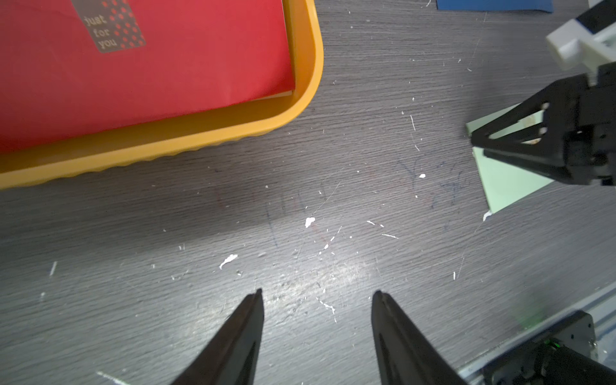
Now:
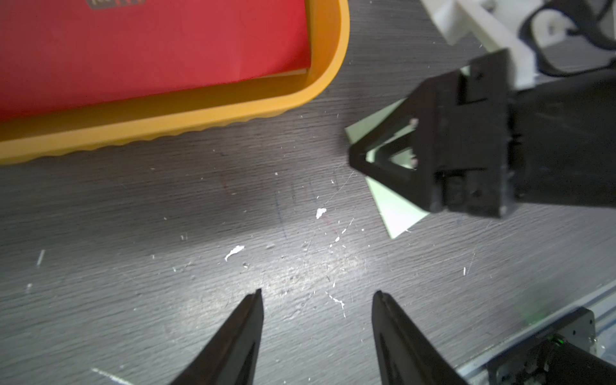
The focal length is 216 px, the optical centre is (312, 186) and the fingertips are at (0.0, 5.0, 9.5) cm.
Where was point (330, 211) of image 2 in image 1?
[319, 220]
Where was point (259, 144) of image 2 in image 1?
[250, 160]
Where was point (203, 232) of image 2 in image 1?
[199, 242]
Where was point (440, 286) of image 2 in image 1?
[430, 290]
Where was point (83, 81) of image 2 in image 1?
[92, 112]
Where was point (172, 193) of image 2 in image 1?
[171, 207]
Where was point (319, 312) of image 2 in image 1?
[310, 318]
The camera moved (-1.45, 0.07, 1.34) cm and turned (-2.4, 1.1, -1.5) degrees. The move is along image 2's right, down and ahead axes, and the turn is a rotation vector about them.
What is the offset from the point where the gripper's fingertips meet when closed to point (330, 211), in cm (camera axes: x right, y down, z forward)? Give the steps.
Same point in image 1: (319, 220)
Lens distortion: small
With the camera's turn undone = (319, 220) rotated by (2.4, -1.1, 1.5) degrees = (314, 211)
Disparity in x = 314 - 330 = -16 px
Pixels from centre = 314 - 312 = 2 px
Depth = (focal length * move right - pixels from centre * move ahead) / disparity = (216 * (-1.45) - 2 * 1.34) / (-16) = (-313.2 - 2.68) / (-16) = -315.88 / (-16) = 19.7 cm
Right of the camera = (x - centre x) * depth / focal length = (330 - 312) * 19.7 / 216 = 1.6 cm
Down from the camera = (y - centre y) * depth / focal length = (211 - 186) * 19.7 / 216 = 2.3 cm
From the fingertips = (right, down, depth) - fingertips = (1.6, 2.3, 19.7) - (0.0, 5.0, 9.5) = (1.6, -2.7, 10.2) cm
Would the fingertips close on that exact spot? no
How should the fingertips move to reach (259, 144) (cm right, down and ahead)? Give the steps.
Same point in image 1: (250, 160)
Lens distortion: small
With the camera's turn undone = (250, 160) rotated by (2.4, -1.1, 1.5) degrees = (246, 149)
Disparity in x = 246 - 259 = -13 px
Pixels from centre = 246 - 312 = -66 px
Depth = (focal length * move right - pixels from centre * move ahead) / disparity = (216 * (-1.45) - (-66) * 1.34) / (-13) = (-313.2 - (-88.44)) / (-13) = -224.76 / (-13) = 17.3 cm
Right of the camera ~ -4.3 cm
Down from the camera ~ -3.2 cm
From the fingertips = (right, down, depth) - fingertips = (-4.3, -3.2, 17.3) - (0.0, 5.0, 9.5) = (-4.3, -8.2, 7.8) cm
Would the fingertips close on that exact spot? no
